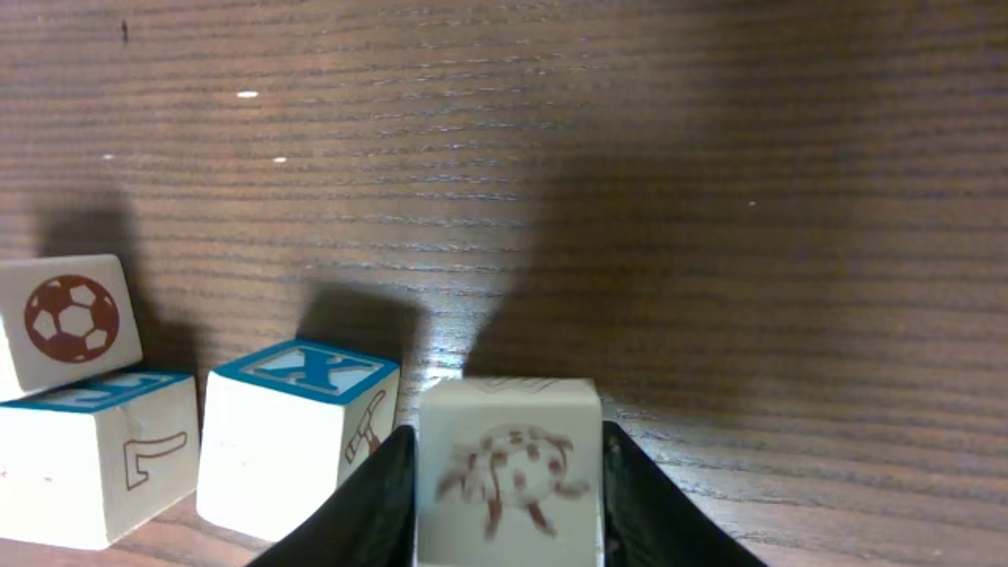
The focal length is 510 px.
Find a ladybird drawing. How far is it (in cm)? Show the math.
Position in the image: (509, 471)
Edge pixels: (488, 514), (548, 432)
Size in the image = √((548 - 488)² + (514 - 432)²) = 102 px
Real size ≈ 1.7 cm
Depth = focal length · real size / size in the image = 510 · 1.7 / 102 = 8.5 cm
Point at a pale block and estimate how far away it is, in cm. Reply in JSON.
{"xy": [100, 440], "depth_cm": 10.7}
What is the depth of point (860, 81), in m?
0.098
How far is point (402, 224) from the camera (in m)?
0.119
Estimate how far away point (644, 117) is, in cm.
10.6
